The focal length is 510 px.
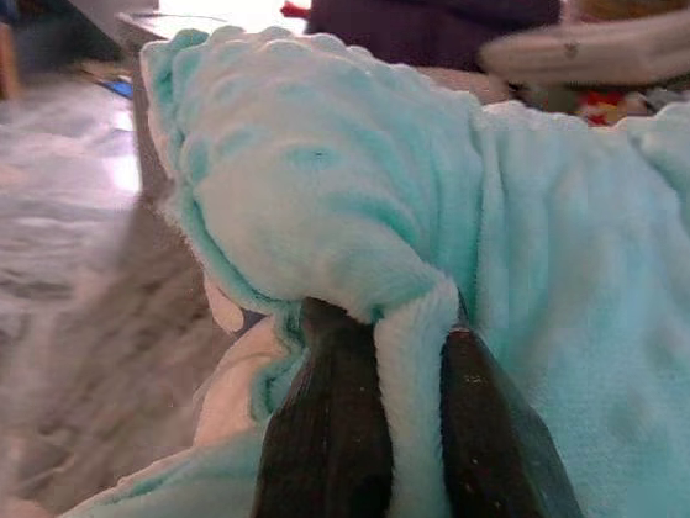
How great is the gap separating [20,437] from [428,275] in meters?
1.128

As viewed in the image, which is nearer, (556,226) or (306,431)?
(306,431)

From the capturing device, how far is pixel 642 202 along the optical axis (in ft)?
0.443

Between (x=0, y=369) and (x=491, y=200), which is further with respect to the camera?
(x=0, y=369)

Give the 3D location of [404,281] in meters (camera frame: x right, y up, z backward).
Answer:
(0.008, -0.003, -0.070)

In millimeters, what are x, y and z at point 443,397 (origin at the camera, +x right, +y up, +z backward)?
(13, -18, -63)

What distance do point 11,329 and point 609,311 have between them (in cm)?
132.2

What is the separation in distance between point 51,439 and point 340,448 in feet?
3.620

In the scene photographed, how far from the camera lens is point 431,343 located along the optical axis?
6.6 cm

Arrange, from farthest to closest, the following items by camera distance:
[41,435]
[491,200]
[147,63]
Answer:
1. [41,435]
2. [147,63]
3. [491,200]

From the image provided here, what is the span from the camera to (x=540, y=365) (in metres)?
0.095

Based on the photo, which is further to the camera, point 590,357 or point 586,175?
point 586,175

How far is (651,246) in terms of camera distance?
0.404 ft

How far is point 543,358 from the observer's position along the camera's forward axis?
9.6cm

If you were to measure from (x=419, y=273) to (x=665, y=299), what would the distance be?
0.074 m

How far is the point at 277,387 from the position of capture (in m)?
0.107

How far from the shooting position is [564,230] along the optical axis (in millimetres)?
120

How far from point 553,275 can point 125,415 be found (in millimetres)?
1081

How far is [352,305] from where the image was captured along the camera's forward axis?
0.238 ft

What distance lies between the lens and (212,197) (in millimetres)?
97

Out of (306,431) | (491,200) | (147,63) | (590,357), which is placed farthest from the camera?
(147,63)

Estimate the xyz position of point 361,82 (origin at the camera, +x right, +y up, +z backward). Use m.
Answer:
(0.004, 0.043, -0.123)

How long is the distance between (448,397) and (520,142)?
9.9cm
